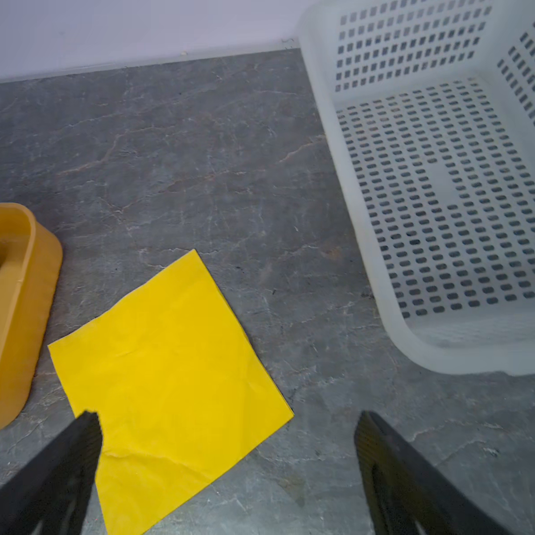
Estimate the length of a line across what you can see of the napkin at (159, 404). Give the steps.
Actual size ≈ 20.2 cm
Opposite edges: (100, 315), (212, 482)
Size in pixels = √((212 − 100)² + (482 − 315)²) = 201 px
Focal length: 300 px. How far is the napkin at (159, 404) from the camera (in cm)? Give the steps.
Distance = focal length × actual size ÷ size in pixels = 300 × 20.2 ÷ 201 = 30.1 cm
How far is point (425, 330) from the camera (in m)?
0.284
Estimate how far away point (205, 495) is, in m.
0.277
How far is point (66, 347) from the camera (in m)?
0.339
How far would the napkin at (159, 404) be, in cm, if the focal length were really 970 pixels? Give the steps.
Distance = focal length × actual size ÷ size in pixels = 970 × 20.2 ÷ 201 = 97.5 cm
